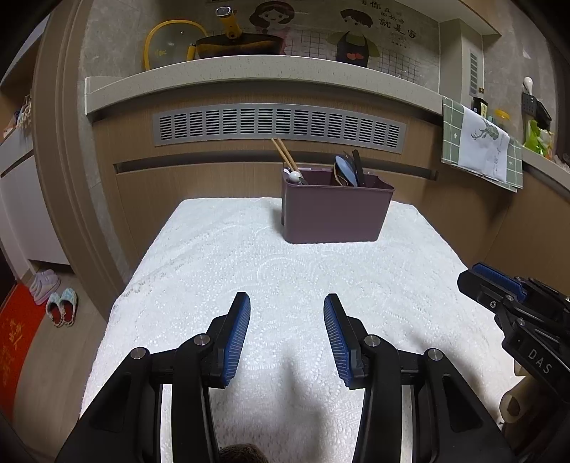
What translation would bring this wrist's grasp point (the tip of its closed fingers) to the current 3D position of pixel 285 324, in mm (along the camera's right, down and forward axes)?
(1, 61, 107)

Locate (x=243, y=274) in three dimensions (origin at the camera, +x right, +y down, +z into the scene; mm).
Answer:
(-58, 46, 301)

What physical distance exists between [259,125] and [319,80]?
15.9cm

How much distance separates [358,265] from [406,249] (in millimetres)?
122

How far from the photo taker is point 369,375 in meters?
0.06

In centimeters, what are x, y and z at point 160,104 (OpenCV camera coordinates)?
(-27.9, -30.5, 36.0)

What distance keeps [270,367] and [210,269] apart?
0.17 meters

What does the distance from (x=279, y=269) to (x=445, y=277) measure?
0.954 feet

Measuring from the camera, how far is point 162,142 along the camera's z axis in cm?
41.0

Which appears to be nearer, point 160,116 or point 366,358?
point 366,358

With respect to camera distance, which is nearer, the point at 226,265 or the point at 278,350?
the point at 278,350

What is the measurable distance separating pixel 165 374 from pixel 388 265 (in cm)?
34.5

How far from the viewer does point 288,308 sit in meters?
0.26

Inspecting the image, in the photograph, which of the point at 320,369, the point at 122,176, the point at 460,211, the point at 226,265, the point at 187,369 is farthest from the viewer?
the point at 460,211

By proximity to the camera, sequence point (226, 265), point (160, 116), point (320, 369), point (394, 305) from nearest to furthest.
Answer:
point (320, 369) < point (394, 305) < point (226, 265) < point (160, 116)

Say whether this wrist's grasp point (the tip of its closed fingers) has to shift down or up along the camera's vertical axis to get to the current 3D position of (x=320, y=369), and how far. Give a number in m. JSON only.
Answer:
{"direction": "down", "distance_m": 0.095}

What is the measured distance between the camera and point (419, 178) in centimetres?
50.4

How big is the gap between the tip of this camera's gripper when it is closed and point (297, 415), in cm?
12.4

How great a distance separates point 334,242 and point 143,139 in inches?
19.24

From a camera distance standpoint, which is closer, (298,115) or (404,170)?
(298,115)

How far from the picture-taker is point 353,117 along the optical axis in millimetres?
416

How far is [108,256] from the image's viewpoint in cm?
47.8

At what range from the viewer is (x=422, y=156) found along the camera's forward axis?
0.47 m

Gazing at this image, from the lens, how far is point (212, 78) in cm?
32.8

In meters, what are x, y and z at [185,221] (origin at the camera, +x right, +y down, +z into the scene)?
(-0.199, -0.039, 0.405)

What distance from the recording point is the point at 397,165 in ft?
1.61

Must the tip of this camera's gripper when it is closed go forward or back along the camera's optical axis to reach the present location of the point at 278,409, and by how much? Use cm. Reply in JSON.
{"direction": "forward", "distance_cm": 2.4}
